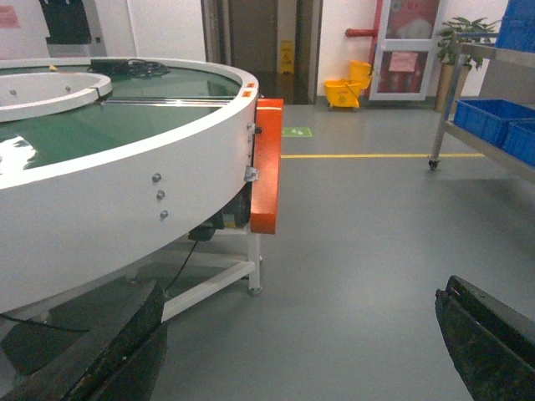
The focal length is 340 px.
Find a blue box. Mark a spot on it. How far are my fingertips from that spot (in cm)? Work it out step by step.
Where the fingertips would meet: pixel (304, 285), depth ~ 10.0 cm
Blue box: pixel (519, 144), depth ~ 179.9 cm
Forward = object depth - fingertip depth = 179.9 - 10.0 = 169.9 cm
Right of the fingertips ~ 130.4 cm
Down from the fingertips ~ -37.4 cm
Total distance = sqrt(forward**2 + right**2 + down**2) = sqrt(169.9**2 + 130.4**2 + (-37.4)**2) = 217.4 cm
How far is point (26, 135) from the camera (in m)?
0.879
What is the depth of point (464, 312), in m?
0.090
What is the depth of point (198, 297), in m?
1.256
